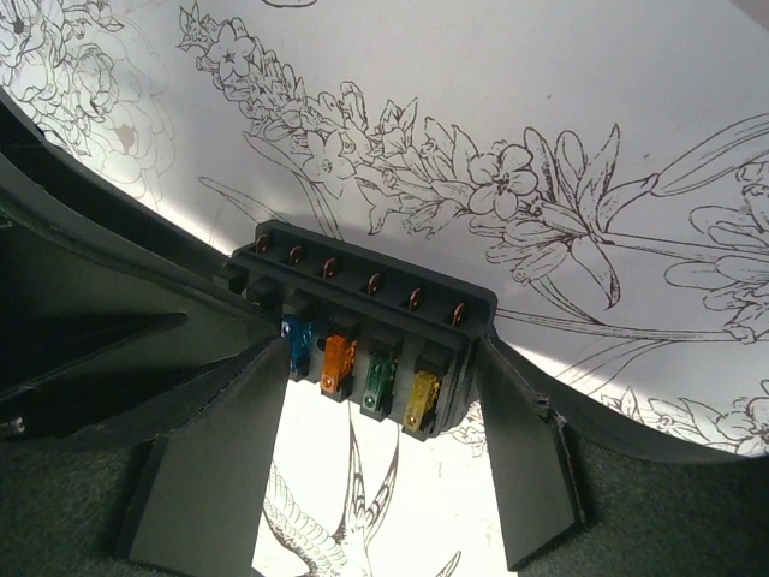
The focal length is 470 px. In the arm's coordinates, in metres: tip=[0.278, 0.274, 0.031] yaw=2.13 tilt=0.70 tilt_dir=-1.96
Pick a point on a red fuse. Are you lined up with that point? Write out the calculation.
Red fuse: pixel (340, 351)
Where the gripper would land if it went straight down: (370, 348)
Gap right in the image ~ -0.009 m
Gap up in the image ~ -0.003 m
Image right, in the arm's axes = (cos(yaw), sin(yaw)) = (cos(2.13), sin(2.13)) = (-0.531, 0.848)
Image up, in the arm's axes = (-sin(yaw), cos(yaw)) = (-0.848, -0.531)
Move = gap right * image right + gap up * image up = -0.009 * (-0.531, 0.848) + (-0.003) * (-0.848, -0.531) = (0.007, -0.006) m
Goal = tip + move = (0.278, 0.274) + (0.007, -0.006) = (0.285, 0.268) m
Length of the move = sqrt(0.007**2 + (-0.006)**2) = 0.009 m
Lined up (within 0.02 m)? 0.009 < 0.02, so yes
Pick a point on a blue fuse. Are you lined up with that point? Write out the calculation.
Blue fuse: pixel (297, 307)
Where the gripper would land if it went straight down: (370, 348)
Gap right in the image ~ -0.026 m
Gap up in the image ~ 0.010 m
Image right, in the arm's axes = (cos(yaw), sin(yaw)) = (cos(2.13), sin(2.13)) = (-0.531, 0.848)
Image up, in the arm's axes = (-sin(yaw), cos(yaw)) = (-0.848, -0.531)
Move = gap right * image right + gap up * image up = -0.026 * (-0.531, 0.848) + 0.010 * (-0.848, -0.531) = (0.005, -0.027) m
Goal = tip + move = (0.278, 0.274) + (0.005, -0.027) = (0.283, 0.247) m
Length of the move = sqrt(0.005**2 + (-0.027)**2) = 0.027 m
Lined up (within 0.02 m)? 0.027 >= 0.02, so no
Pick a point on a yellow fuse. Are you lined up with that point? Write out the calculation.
Yellow fuse: pixel (423, 397)
Where the gripper would land if it went straight down: (370, 348)
Gap right in the image ~ 0.019 m
Gap up in the image ~ -0.013 m
Image right, in the arm's axes = (cos(yaw), sin(yaw)) = (cos(2.13), sin(2.13)) = (-0.531, 0.848)
Image up, in the arm's axes = (-sin(yaw), cos(yaw)) = (-0.848, -0.531)
Move = gap right * image right + gap up * image up = 0.019 * (-0.531, 0.848) + (-0.013) * (-0.848, -0.531) = (0.001, 0.023) m
Goal = tip + move = (0.278, 0.274) + (0.001, 0.023) = (0.279, 0.297) m
Length of the move = sqrt(0.001**2 + 0.023**2) = 0.023 m
Lined up (within 0.02 m)? 0.023 >= 0.02, so no
